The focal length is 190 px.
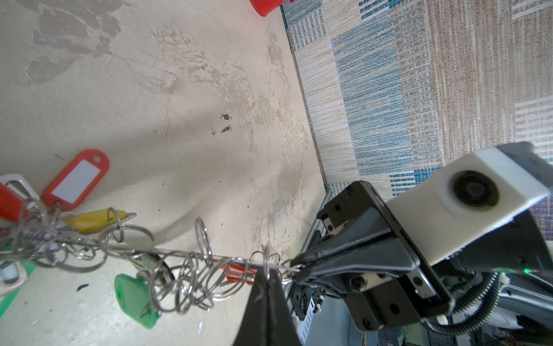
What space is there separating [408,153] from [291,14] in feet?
1.69

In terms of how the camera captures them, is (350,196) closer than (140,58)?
Yes

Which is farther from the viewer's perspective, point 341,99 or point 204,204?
point 341,99

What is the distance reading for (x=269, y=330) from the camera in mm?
60

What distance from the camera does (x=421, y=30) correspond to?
1.501 ft

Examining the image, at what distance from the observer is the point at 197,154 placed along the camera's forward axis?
245 millimetres

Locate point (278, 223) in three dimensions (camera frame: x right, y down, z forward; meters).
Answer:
(0.024, 0.103, 0.376)

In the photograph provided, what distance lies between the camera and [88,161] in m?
0.16

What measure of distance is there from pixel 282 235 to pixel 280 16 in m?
0.53

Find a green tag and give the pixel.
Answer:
(134, 297)

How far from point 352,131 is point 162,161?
0.56 m

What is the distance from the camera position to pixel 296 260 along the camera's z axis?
12.0 cm

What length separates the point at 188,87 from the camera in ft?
0.81

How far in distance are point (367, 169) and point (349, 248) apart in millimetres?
564

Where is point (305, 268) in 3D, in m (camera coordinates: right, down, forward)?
(0.024, 0.057, 0.118)

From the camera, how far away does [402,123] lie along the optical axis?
0.54 meters

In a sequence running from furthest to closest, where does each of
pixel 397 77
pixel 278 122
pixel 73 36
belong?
1. pixel 397 77
2. pixel 278 122
3. pixel 73 36

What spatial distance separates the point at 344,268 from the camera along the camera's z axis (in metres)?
0.12
